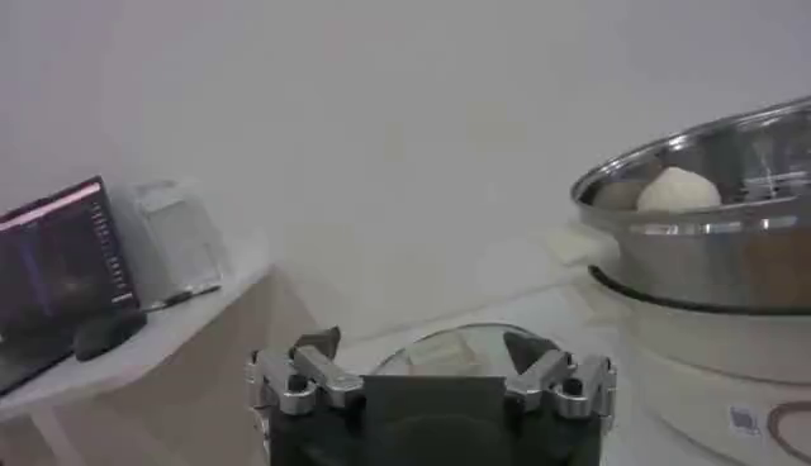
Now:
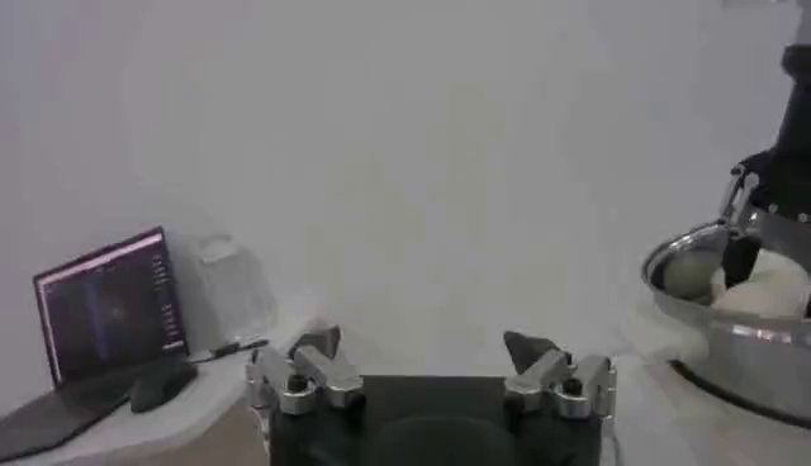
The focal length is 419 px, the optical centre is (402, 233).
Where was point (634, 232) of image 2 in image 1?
[576, 167]
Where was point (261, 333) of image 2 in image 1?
[214, 281]
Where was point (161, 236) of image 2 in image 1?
[99, 185]
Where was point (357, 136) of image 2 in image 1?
[302, 74]
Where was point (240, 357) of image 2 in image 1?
[190, 304]
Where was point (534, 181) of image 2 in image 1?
[480, 118]
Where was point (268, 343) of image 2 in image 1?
[219, 289]
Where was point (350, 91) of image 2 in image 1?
[291, 26]
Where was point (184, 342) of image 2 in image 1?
[133, 294]
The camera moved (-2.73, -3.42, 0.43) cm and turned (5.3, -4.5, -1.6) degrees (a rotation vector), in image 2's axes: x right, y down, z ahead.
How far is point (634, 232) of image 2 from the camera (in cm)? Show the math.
Same point in image 1: (576, 167)
Lens distortion: small
With the camera's turn undone = (576, 167) rotated by (-5.3, 4.5, 1.6) degrees = (615, 210)
Shift in y = 210 - 232 = -22 px
Pixels from centre = 210 - 233 = -23 px
Depth = (focal length * move down - pixels from centre * move ahead) / shift = (419 * (-3.42) - (-23) * 0.43) / (-22) = (-1432.98 - (-9.89)) / (-22) = -1423.09 / (-22) = 64.7 cm
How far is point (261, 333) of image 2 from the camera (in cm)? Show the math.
Same point in image 1: (214, 281)
Lens distortion: small
With the camera's turn undone = (214, 281) rotated by (-5.3, 4.5, 1.6) degrees = (248, 314)
Shift in y = 314 - 333 = -19 px
Pixels from centre = 314 - 233 = 81 px
Depth = (focal length * move down - pixels from centre * move ahead) / shift = (419 * (-3.42) - 81 * 0.43) / (-19) = (-1432.98 - 34.83) / (-19) = -1467.81 / (-19) = 77.3 cm
